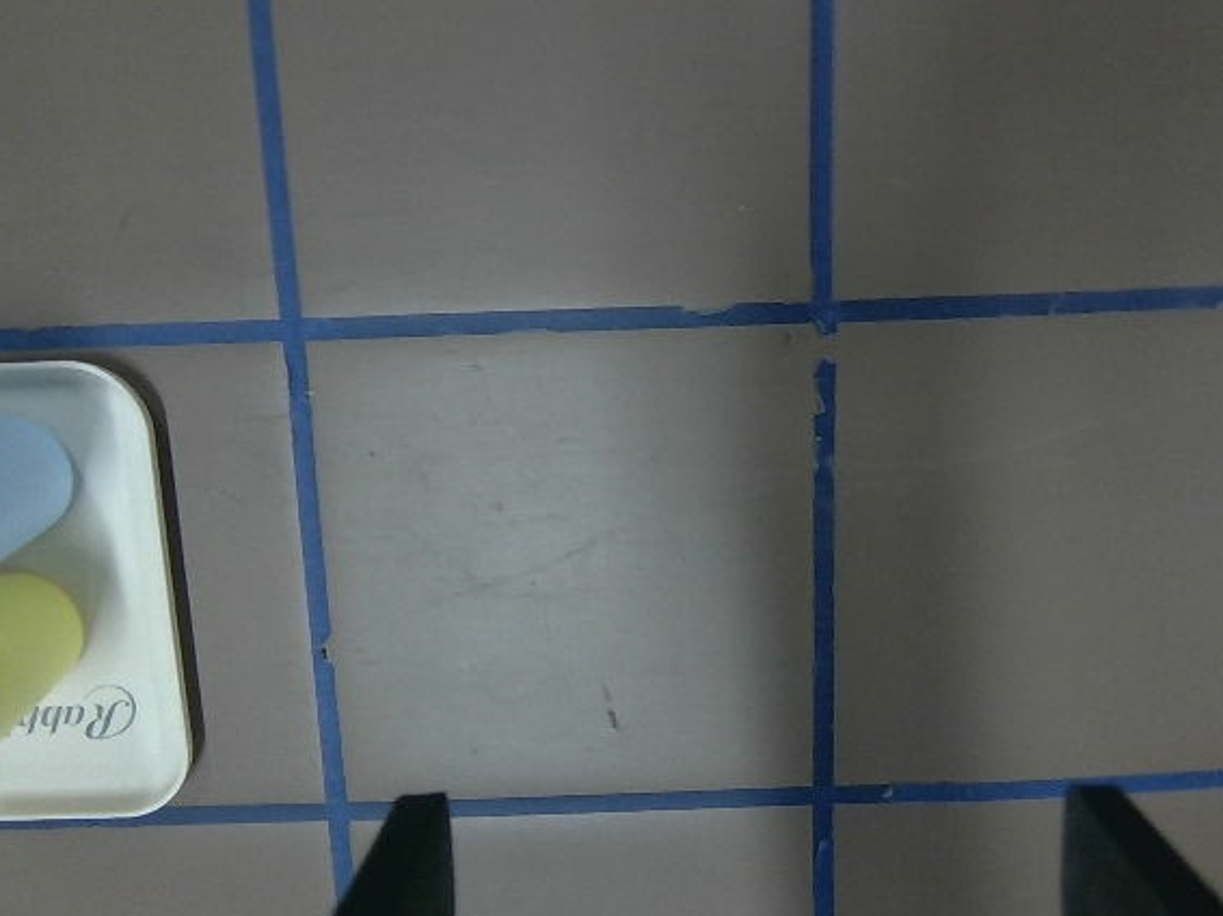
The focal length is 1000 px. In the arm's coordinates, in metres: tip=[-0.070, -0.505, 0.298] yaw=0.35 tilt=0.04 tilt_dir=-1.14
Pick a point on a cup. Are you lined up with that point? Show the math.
Cup: at (31, 636)
Going straight down, the gripper lands at: (703, 472)
Gap right in the image ≈ -0.300 m
Gap up in the image ≈ -0.062 m
Image right, in the arm's axes = (cos(yaw), sin(yaw)) = (cos(0.35), sin(0.35)) = (0.939, 0.343)
Image up, in the arm's axes = (-sin(yaw), cos(yaw)) = (-0.343, 0.939)
Move = gap right × image right + gap up × image up = -0.300 × (0.939, 0.343) + (-0.062) × (-0.343, 0.939) = (-0.260, -0.161) m
New position = tip + move = (-0.070, -0.505) + (-0.260, -0.161) = (-0.330, -0.666) m
Length of the move = √((-0.260)² + (-0.161)²) = 0.306 m
Lined up (within 0.02 m)? 0.306 ≥ 0.02, so no
